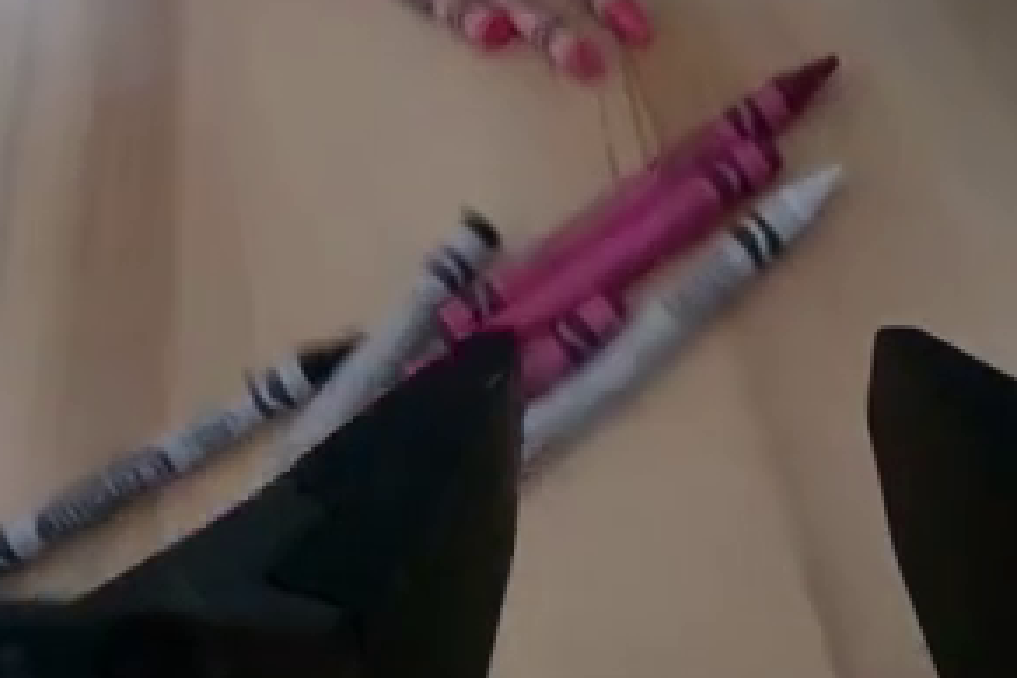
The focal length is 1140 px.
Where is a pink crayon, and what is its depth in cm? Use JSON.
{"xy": [756, 120], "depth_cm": 21.5}
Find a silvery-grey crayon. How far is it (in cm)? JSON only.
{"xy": [686, 302], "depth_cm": 19.7}
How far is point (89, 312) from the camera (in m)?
0.252
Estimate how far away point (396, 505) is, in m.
0.069
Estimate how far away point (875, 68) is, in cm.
22.1
